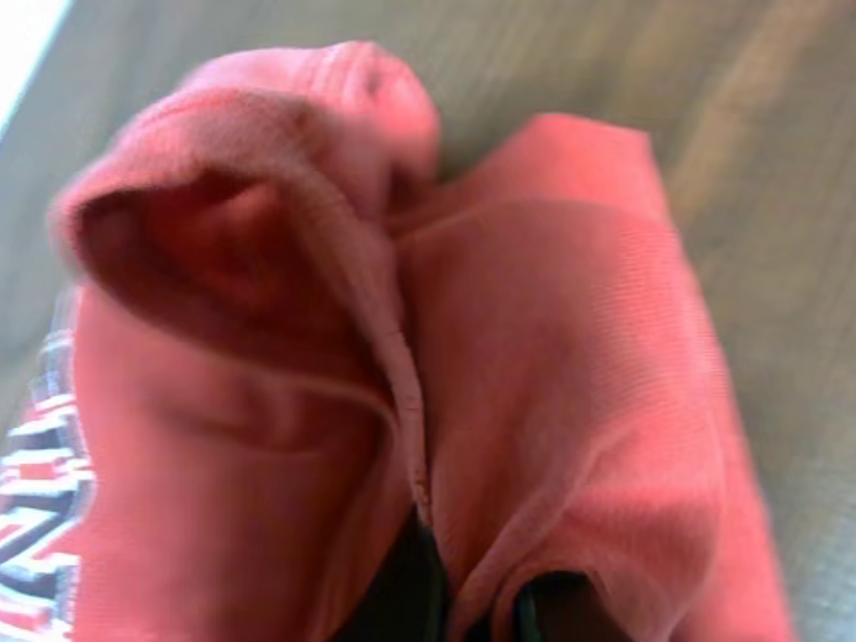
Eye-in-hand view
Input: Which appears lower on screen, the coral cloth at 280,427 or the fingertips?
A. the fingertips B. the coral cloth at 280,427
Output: A
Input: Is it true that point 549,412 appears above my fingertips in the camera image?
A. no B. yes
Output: B
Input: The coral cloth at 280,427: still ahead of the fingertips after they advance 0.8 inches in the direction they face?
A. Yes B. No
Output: A
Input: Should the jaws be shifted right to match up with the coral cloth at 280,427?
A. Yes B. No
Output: B
